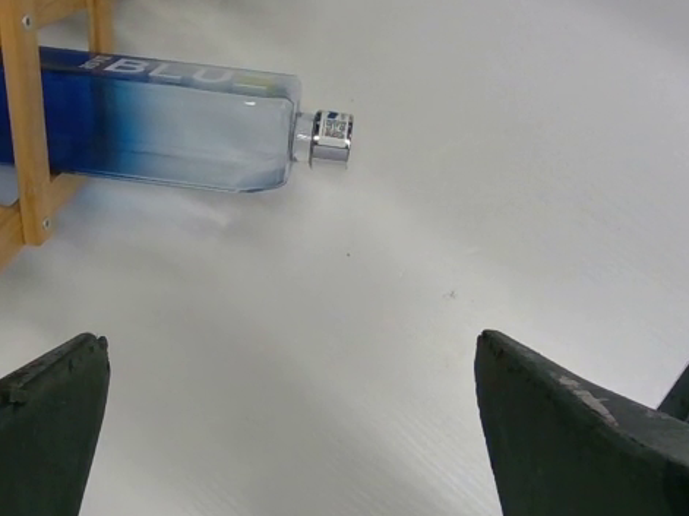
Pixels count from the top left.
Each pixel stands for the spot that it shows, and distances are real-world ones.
As the crow flies, point [354, 410] to point [413, 477] is 0.05 meters.
The camera sees point [281, 450] at a depth of 0.39 meters.
In this image, the depth of point [234, 91] is roughly 0.34 meters.
